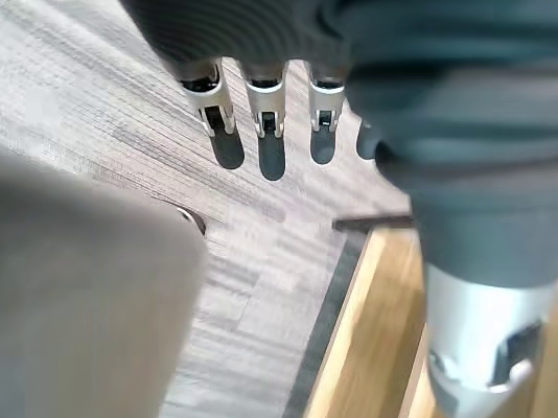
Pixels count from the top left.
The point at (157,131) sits 49.4 centimeters from the camera.
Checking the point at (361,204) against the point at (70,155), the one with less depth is the point at (70,155).
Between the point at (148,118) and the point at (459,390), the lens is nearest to the point at (459,390).
